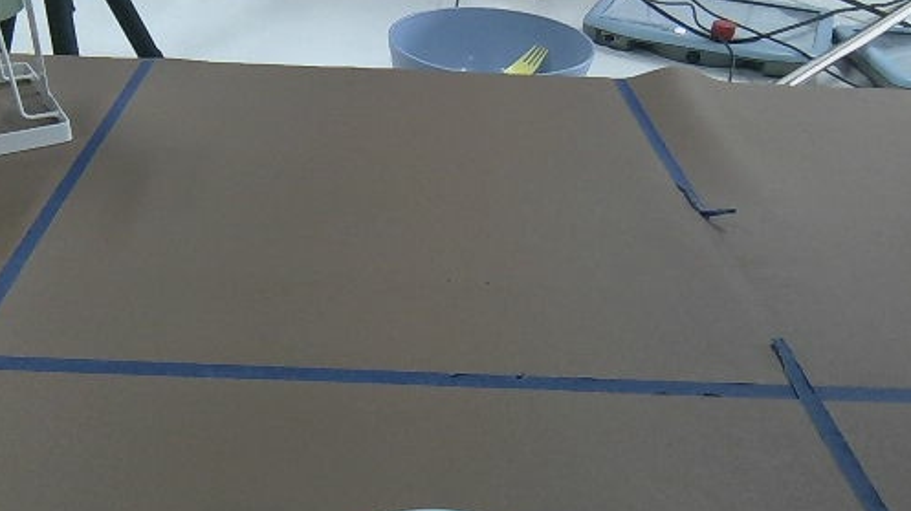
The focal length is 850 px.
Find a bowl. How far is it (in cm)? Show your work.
Location: (455, 39)
Opposite edges: (389, 37), (590, 43)
Apparent span = √((590 − 389)² + (43 − 37)²) = 201 px
Physical span ≈ 19.6 cm
Distance = focal length × physical span / apparent span = 850 × 19.6 / 201 = 82.9 cm
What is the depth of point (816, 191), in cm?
57.0
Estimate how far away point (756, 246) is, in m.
0.510
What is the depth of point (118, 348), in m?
0.412
